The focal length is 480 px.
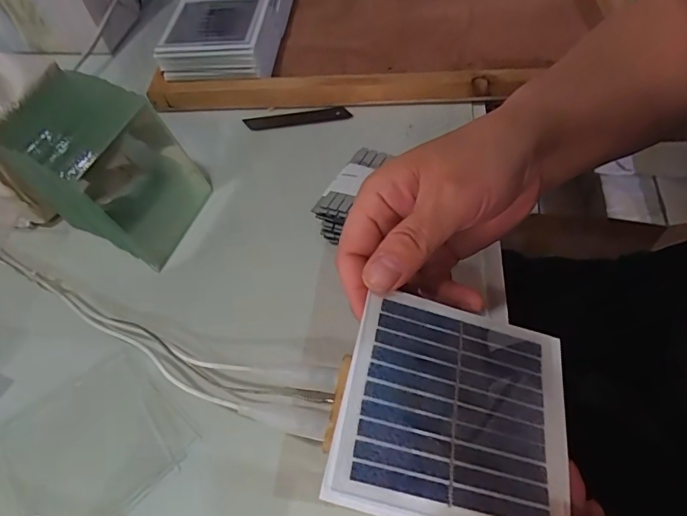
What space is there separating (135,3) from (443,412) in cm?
62.2

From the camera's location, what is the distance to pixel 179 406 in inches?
11.77

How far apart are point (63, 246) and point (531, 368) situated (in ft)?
1.193

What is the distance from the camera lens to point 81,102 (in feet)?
1.215

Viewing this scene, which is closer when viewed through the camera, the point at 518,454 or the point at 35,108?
the point at 518,454

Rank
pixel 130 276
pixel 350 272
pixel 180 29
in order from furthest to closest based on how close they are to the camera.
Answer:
pixel 180 29 > pixel 130 276 > pixel 350 272

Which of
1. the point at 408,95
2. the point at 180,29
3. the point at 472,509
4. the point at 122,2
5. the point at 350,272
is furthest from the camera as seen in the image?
the point at 122,2

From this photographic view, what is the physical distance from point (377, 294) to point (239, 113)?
32.0 centimetres

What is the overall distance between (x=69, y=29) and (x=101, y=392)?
44.5 centimetres

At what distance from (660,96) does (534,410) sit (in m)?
0.229

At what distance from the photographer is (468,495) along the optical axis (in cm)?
18.1

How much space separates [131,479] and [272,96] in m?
0.339

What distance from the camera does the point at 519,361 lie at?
0.220m

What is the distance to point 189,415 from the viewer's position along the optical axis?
29.6cm

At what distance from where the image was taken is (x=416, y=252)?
8.70 inches

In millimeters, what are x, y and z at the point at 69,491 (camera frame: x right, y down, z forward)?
(-160, 136, 280)

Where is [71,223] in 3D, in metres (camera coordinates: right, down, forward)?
(-0.226, -0.029, 0.398)

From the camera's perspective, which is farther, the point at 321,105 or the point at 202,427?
the point at 321,105

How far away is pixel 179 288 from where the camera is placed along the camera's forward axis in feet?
1.180

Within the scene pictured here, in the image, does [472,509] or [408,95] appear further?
[408,95]

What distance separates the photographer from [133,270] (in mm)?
370

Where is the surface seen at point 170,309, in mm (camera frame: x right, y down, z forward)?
(-126, 38, 348)

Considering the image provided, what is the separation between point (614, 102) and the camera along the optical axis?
28.5 cm
